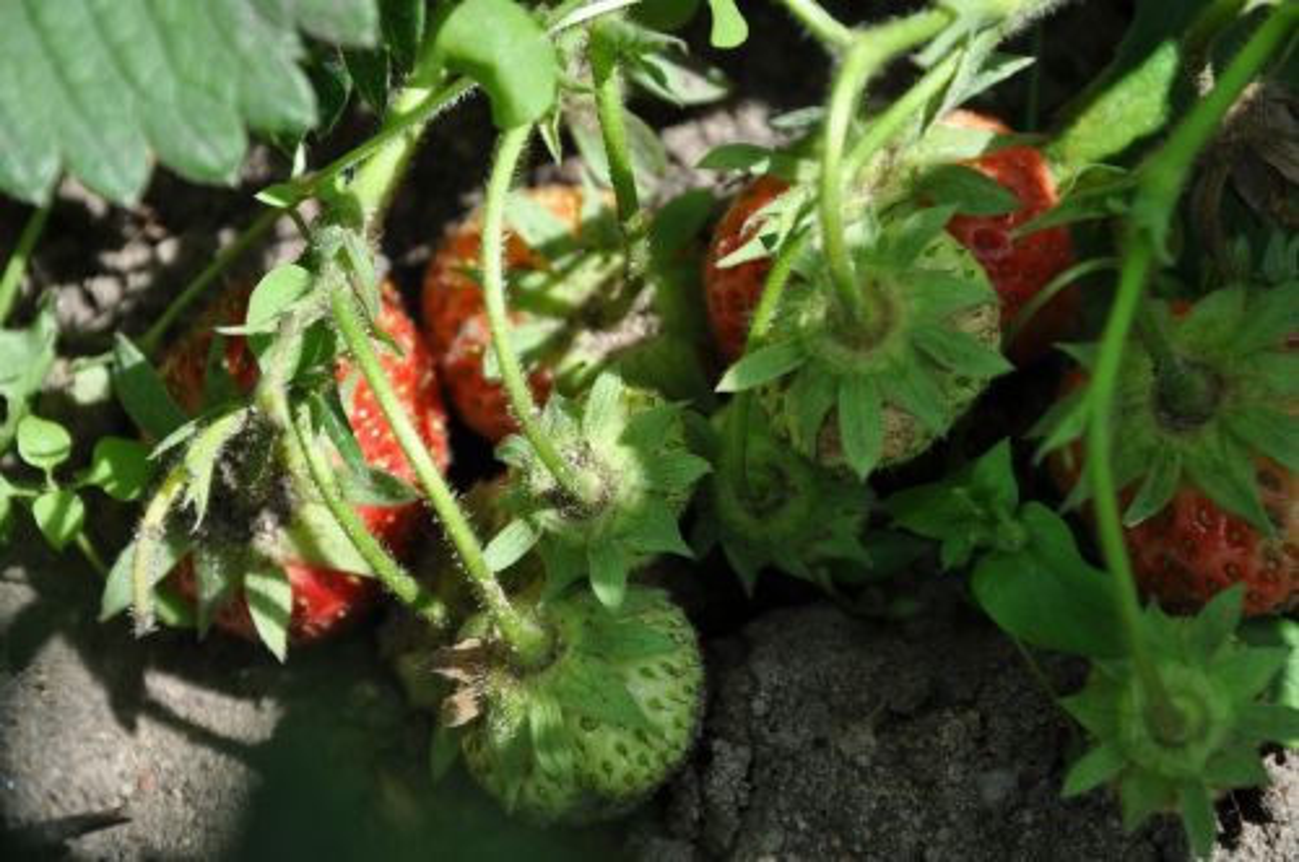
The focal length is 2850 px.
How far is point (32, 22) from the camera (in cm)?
25.4
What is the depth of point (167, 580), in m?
0.306
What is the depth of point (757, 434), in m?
0.289
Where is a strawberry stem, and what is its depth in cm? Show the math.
Pixel: (502, 315)
Edges: (502, 133), (575, 499)
Size in pixels = √((575 - 502)² + (499 - 133)²) = 373 px
True size ≈ 3.5 cm
Distance = focal length · true size / size in pixels = 2850 · 3.5 / 373 = 26.7 cm
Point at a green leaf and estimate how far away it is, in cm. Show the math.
Pixel: (1050, 593)
Edges: (991, 554), (1121, 655)
Size in pixels = √((1121 - 991)² + (655 - 554)²) = 165 px
True size ≈ 1.6 cm
Distance = focal length · true size / size in pixels = 2850 · 1.6 / 165 = 27.6 cm
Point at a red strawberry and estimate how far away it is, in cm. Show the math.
Pixel: (372, 440)
Edges: (248, 289), (336, 627)
Size in pixels = √((336 - 248)² + (627 - 289)²) = 349 px
True size ≈ 3.8 cm
Distance = focal length · true size / size in pixels = 2850 · 3.8 / 349 = 31.0 cm
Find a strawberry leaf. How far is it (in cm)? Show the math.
Pixel: (144, 390)
Edges: (118, 336), (167, 434)
Size in pixels = √((167 - 118)² + (434 - 336)²) = 110 px
True size ≈ 1.2 cm
Distance = focal length · true size / size in pixels = 2850 · 1.2 / 110 = 31.1 cm
